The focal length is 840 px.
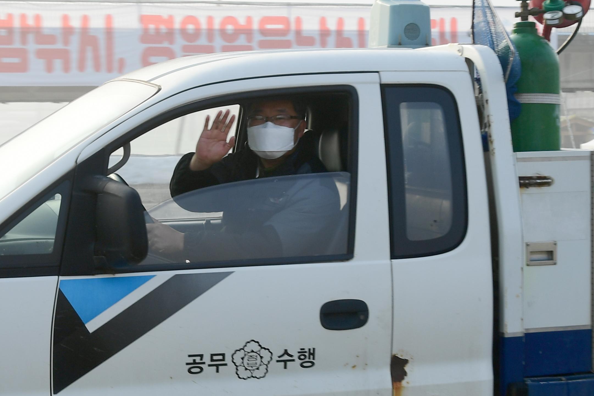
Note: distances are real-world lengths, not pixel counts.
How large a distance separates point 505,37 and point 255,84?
1.05 meters

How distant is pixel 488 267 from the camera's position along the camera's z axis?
3033mm

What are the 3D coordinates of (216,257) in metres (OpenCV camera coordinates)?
(-0.28, 0.20, 2.88)

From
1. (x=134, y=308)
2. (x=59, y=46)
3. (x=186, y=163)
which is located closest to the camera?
(x=134, y=308)

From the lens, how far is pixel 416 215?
3.01 metres

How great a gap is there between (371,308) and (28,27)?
17.4m

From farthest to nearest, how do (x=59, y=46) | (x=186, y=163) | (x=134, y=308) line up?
1. (x=59, y=46)
2. (x=186, y=163)
3. (x=134, y=308)

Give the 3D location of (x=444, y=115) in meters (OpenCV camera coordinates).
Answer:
(0.55, -0.30, 3.12)

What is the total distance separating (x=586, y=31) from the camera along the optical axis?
1113 inches

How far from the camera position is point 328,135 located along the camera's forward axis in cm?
325

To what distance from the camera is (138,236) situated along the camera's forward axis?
269 cm

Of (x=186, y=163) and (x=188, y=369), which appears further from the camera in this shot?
(x=186, y=163)

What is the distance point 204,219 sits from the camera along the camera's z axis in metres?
2.98

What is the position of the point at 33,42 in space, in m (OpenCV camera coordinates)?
(-5.85, -3.44, 18.63)

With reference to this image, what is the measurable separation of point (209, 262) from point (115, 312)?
35 centimetres

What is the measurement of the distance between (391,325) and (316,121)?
87 centimetres

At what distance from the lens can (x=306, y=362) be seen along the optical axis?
2.87m

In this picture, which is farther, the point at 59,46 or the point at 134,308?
the point at 59,46

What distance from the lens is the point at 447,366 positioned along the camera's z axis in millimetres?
2996

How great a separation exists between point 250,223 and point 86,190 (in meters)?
0.58

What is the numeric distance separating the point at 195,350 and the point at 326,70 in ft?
3.63

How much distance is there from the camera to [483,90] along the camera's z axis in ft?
10.6

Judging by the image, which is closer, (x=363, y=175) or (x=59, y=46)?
(x=363, y=175)
